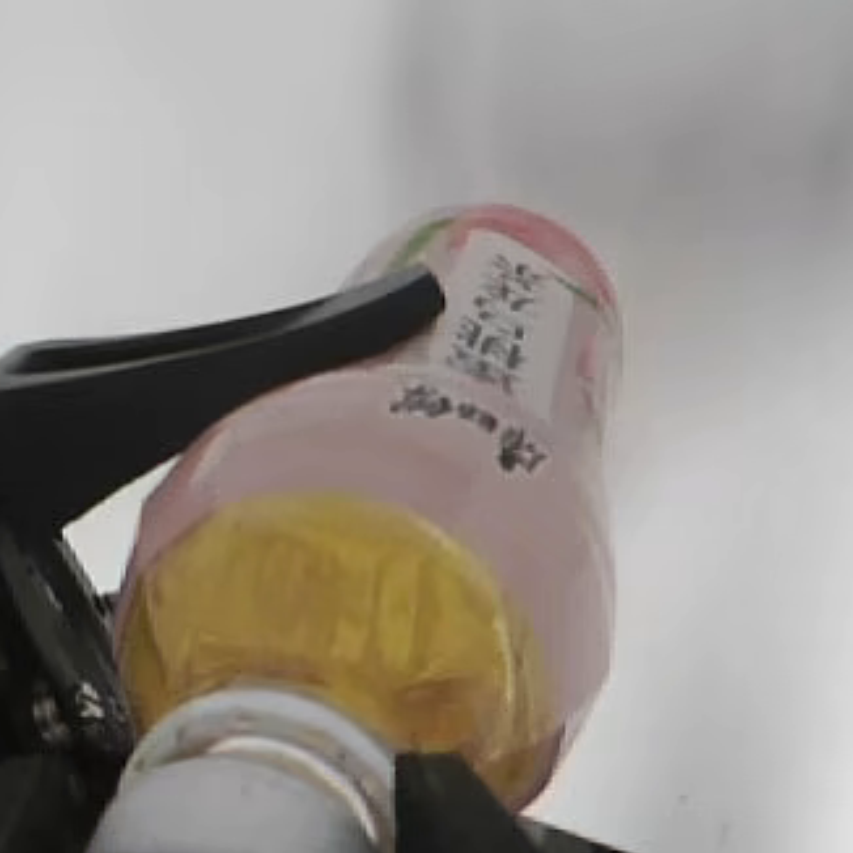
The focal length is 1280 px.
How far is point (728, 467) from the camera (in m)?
0.331
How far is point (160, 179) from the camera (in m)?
0.404
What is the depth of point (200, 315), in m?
0.409
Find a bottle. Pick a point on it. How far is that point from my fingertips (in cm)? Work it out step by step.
Where the fingertips would meet: at (234, 850), depth ≈ 12.1 cm
Bottle: at (372, 574), depth ≈ 13.3 cm
Ahead = object depth - fingertip depth = 13.3 - 12.1 = 1.2 cm
Right of the fingertips ≈ 1.4 cm
Down from the fingertips ≈ -2.6 cm
Distance = sqrt(ahead^2 + right^2 + down^2) = sqrt(1.2^2 + 1.4^2 + (-2.6)^2) = 3.2 cm
